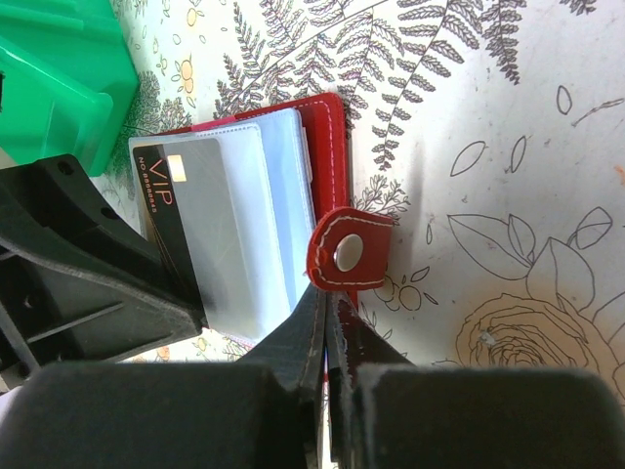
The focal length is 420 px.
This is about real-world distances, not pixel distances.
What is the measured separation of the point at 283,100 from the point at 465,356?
0.11 metres

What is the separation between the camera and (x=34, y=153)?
295 mm

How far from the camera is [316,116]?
0.14 meters

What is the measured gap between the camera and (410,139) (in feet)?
0.41

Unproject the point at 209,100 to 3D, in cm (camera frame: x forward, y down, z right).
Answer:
(20.1, -6.3, -4.8)

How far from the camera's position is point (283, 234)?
0.512 ft

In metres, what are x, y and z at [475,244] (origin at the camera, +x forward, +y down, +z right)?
(0.113, 0.003, 0.044)

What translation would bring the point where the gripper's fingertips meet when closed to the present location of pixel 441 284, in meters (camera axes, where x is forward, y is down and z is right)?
(-0.027, -0.005, 0.032)

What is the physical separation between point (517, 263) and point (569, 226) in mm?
16

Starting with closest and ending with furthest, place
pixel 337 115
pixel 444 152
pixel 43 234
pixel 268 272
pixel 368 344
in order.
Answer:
1. pixel 368 344
2. pixel 444 152
3. pixel 337 115
4. pixel 268 272
5. pixel 43 234

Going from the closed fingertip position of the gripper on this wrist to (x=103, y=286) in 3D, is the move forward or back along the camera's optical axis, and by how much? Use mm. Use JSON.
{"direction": "forward", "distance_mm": 41}

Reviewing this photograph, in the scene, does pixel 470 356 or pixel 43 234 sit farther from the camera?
pixel 43 234

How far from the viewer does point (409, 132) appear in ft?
0.41

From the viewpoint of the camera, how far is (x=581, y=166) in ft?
0.30

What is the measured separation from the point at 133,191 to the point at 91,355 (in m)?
0.12

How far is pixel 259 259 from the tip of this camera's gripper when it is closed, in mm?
32

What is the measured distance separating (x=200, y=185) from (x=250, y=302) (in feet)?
0.17

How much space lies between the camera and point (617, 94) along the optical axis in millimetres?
86

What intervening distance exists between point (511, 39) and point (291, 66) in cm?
8.1

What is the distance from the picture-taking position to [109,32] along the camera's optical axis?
247mm

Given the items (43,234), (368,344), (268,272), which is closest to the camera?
(368,344)

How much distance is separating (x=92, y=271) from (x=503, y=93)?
0.17m

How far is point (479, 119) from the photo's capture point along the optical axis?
4.25 inches

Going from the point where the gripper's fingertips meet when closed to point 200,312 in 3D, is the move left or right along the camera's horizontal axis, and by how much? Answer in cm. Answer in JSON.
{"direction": "left", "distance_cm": 5.7}

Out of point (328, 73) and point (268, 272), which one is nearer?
point (328, 73)

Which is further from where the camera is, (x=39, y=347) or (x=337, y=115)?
(x=39, y=347)

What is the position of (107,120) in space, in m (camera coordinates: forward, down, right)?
(0.249, -0.066, -0.118)
